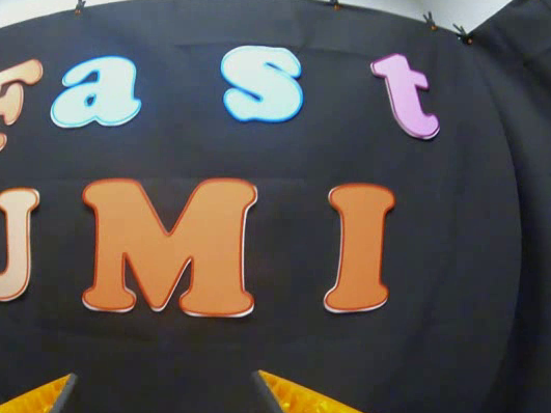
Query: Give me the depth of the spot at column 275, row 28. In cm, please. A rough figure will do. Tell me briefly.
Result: Maybe 76 cm.
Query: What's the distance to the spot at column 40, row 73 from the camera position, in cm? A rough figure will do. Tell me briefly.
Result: I'd say 67 cm.
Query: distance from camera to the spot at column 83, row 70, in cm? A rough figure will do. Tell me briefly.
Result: About 68 cm from the camera.
